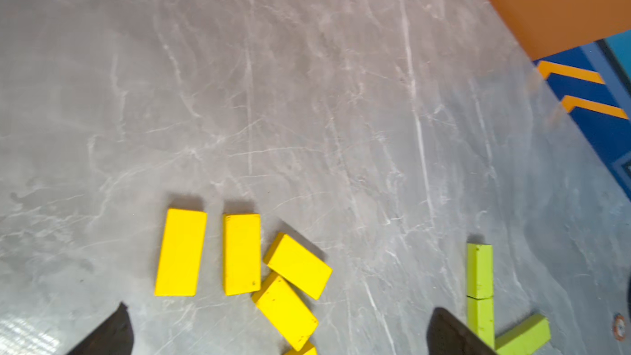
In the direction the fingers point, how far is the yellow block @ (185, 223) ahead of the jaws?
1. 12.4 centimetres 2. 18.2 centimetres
1.
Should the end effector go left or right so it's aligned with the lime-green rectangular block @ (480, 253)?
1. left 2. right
2.
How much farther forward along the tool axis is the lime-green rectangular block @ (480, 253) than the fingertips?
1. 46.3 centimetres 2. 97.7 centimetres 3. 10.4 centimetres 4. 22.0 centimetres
4.
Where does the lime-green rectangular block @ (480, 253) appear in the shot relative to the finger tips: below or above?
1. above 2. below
1.
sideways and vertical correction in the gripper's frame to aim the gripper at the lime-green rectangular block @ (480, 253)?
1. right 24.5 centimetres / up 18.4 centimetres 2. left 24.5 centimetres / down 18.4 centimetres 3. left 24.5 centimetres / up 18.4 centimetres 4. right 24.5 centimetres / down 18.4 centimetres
4.
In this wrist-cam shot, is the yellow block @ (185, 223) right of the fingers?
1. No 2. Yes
1.
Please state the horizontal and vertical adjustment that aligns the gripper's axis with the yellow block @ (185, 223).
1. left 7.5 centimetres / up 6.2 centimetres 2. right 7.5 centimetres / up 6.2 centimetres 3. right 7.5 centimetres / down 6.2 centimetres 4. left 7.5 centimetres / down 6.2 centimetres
4.
